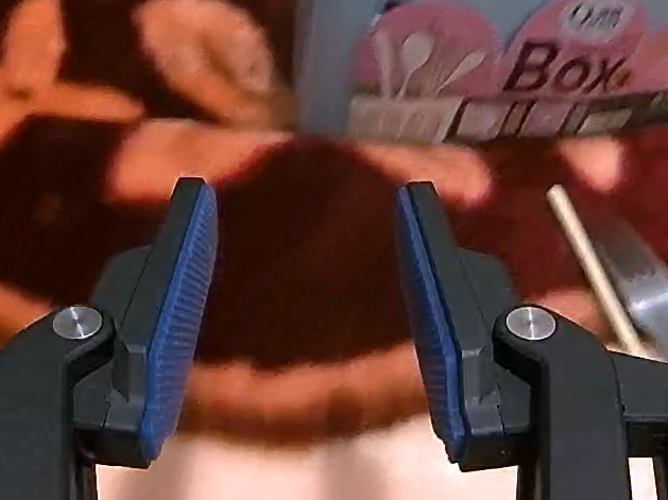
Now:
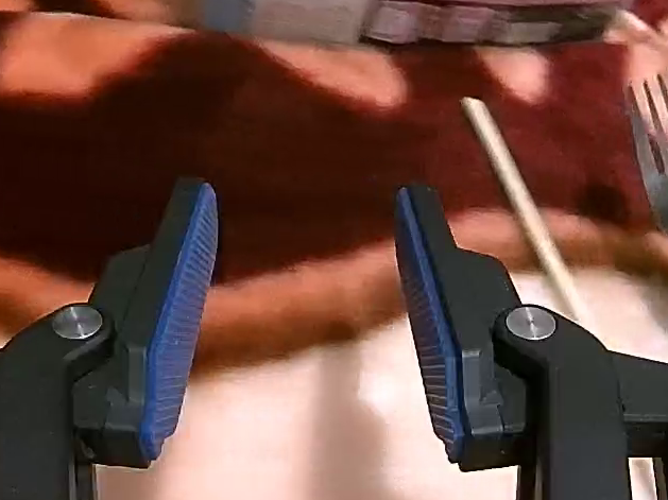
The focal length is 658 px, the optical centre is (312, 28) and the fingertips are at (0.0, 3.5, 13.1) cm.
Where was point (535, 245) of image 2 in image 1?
[611, 320]
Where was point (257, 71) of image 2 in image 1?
[354, 171]
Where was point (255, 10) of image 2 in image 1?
[354, 117]
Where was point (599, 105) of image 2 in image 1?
out of view
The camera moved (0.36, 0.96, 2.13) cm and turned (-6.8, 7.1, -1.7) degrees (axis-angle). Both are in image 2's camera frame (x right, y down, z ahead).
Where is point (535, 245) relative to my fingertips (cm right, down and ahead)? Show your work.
Same point in image 1: (611, 320)
Lens distortion: too large to triangulate
Depth: about 18.2 cm
Right of the camera: about 6.7 cm
Down from the camera: about 6.5 cm
From the fingertips = (right, down, depth) - fingertips = (6.7, 6.5, 18.2) - (0.0, 3.5, 13.1) = (6.7, 3.0, 5.1) cm
Between the fingers? no
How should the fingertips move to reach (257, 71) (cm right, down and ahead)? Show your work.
Same point in image 1: (354, 171)
Lens distortion: too large to triangulate
Depth: about 21.0 cm
Right of the camera = (x - centre x) * depth / focal length = (257 - 312) * 21.0 / 658 = -1.8 cm
Down from the camera = (y - centre y) * depth / focal length = (71 - 28) * 21.0 / 658 = 1.4 cm
From the fingertips = (right, down, depth) - fingertips = (-1.8, 1.4, 21.0) - (0.0, 3.5, 13.1) = (-1.8, -2.1, 7.9) cm
Between the fingers? no
